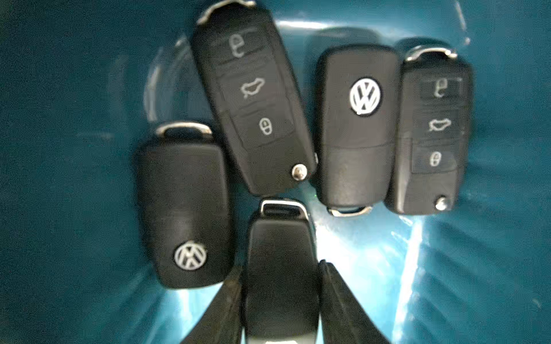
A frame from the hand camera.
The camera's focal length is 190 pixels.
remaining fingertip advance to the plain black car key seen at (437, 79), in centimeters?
1.7 centimeters

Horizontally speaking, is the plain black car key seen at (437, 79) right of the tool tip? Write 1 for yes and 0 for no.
1

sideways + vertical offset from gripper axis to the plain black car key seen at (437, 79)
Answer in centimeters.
right 6.0 centimeters, up 8.3 centimeters

